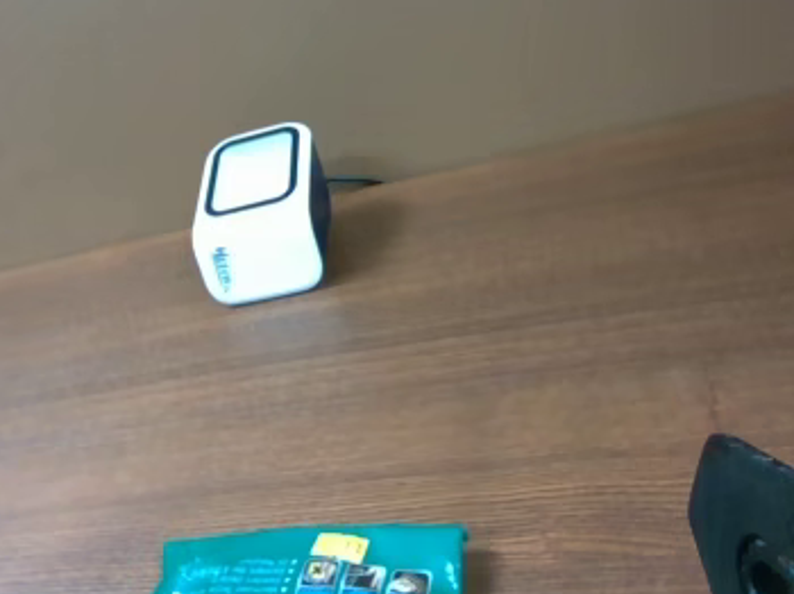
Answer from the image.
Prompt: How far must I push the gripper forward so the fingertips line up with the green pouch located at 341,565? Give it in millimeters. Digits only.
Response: 124

